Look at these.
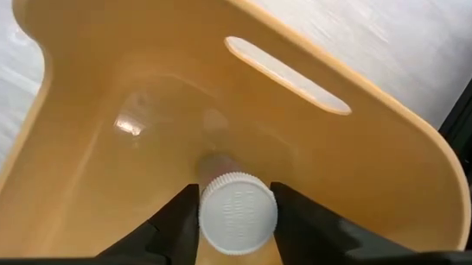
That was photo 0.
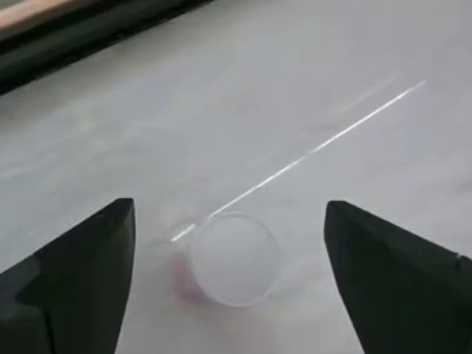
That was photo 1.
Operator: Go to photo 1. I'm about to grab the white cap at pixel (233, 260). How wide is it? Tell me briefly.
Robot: The real-world width of the white cap at pixel (233, 260) is close to 38 mm.
